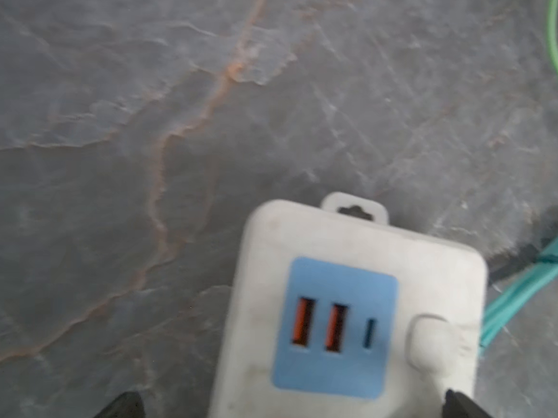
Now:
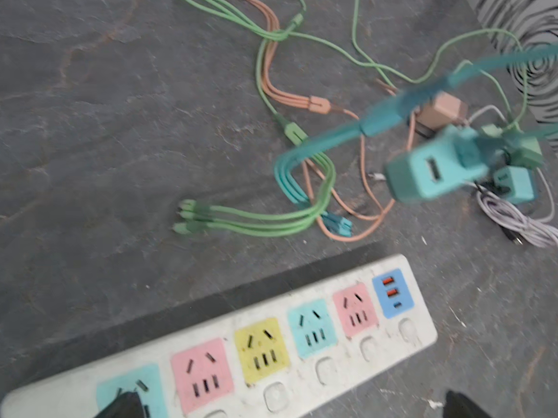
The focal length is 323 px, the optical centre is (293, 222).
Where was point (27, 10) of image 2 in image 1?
[34, 52]
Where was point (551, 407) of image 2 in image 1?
out of view
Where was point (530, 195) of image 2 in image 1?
out of view
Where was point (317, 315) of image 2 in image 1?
out of view
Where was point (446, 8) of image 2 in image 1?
out of view
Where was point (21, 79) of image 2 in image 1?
[75, 268]
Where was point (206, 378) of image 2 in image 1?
out of view
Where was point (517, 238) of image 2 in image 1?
out of view
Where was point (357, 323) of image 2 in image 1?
out of view
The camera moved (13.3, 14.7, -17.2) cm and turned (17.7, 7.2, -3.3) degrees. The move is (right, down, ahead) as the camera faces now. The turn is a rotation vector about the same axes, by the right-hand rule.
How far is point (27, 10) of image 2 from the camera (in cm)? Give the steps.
In image 1: (34, 52)
Lens distortion: small, but non-square pixels can throw off triangulation
Estimated depth ≈ 27.9 cm
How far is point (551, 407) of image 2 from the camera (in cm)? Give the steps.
In image 1: out of view, so can't triangulate
Estimated depth ≈ 34.2 cm
